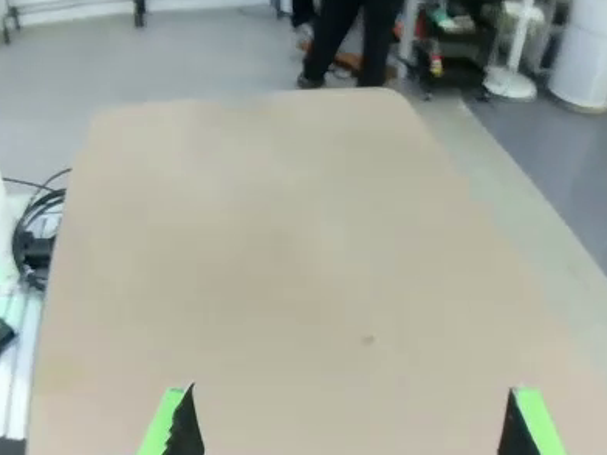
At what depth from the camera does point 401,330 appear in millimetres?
601

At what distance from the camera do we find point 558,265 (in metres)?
2.036

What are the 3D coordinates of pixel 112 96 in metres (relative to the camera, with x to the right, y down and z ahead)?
(-1.057, -0.723, 2.923)

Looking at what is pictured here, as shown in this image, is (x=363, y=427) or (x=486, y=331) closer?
(x=363, y=427)

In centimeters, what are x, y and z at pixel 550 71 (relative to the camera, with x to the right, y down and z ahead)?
(167.3, -107.0, 347.0)

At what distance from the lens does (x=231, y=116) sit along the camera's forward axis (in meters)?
0.955

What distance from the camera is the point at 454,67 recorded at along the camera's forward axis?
10.095ft

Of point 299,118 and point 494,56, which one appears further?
point 494,56

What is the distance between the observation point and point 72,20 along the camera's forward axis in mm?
3955

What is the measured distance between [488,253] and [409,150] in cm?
25.5

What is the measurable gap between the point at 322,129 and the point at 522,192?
5.762 ft

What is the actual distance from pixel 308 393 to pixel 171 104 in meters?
0.639

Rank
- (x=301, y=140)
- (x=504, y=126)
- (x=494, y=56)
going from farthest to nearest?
1. (x=494, y=56)
2. (x=504, y=126)
3. (x=301, y=140)

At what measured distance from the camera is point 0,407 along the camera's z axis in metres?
0.654

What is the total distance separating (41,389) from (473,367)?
1.485ft

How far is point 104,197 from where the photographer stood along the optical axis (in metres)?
0.767

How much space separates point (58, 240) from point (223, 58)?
2892 mm

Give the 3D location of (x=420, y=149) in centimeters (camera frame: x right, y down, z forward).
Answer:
(19.1, -12.8, 89.9)

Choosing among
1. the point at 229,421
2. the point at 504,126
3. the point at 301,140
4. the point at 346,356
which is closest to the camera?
the point at 229,421

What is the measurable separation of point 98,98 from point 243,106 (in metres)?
2.245

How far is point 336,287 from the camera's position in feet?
2.132

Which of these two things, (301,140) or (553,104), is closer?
(301,140)

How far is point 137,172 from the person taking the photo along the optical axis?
81.3cm
